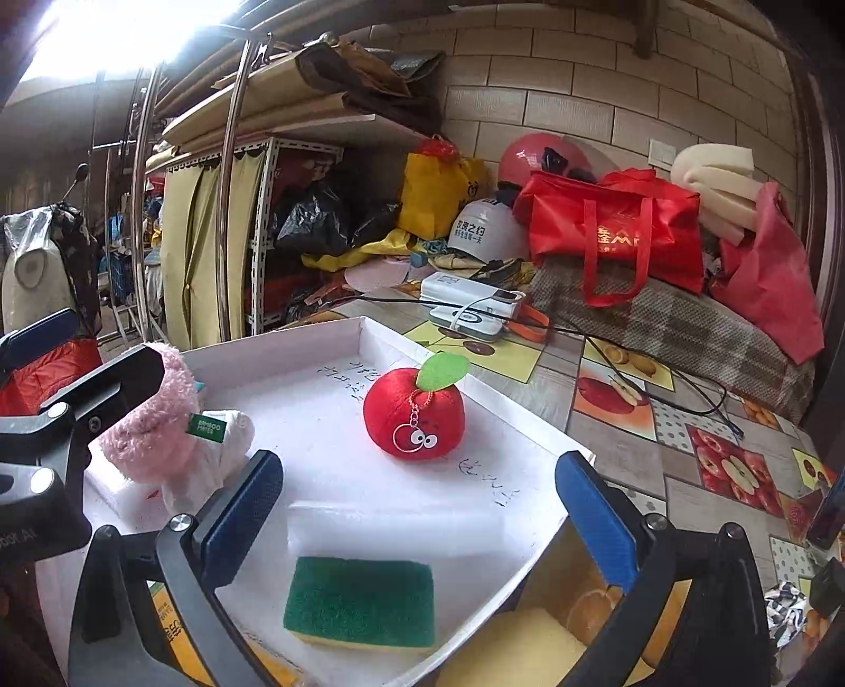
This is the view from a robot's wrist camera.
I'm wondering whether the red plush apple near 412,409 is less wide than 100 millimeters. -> Yep
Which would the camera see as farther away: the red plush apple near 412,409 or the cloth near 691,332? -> The cloth
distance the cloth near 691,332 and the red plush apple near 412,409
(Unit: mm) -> 592 millimeters
